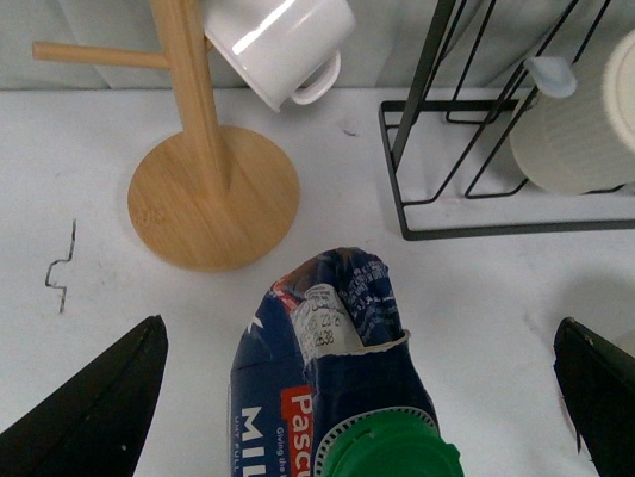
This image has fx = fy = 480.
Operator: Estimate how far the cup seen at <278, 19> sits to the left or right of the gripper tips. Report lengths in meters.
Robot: Relative to the jaws, the side-to-side position of the cup seen at <278, 19> is 0.024 m to the left.
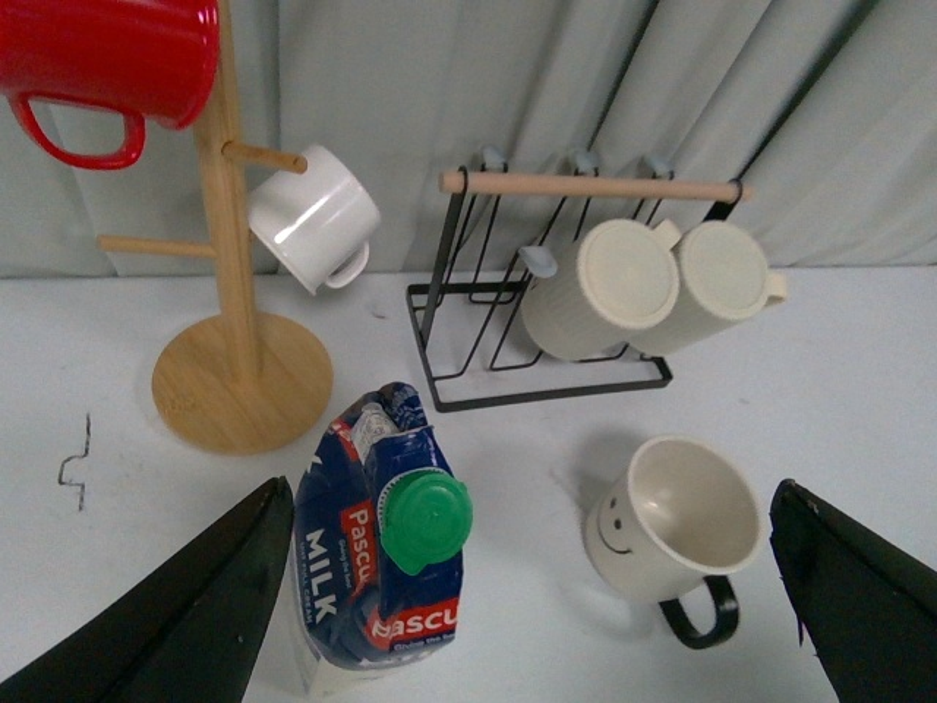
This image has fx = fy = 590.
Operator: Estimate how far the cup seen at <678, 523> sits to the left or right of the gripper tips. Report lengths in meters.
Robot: Relative to the jaws, the side-to-side position of the cup seen at <678, 523> is 0.149 m to the right.
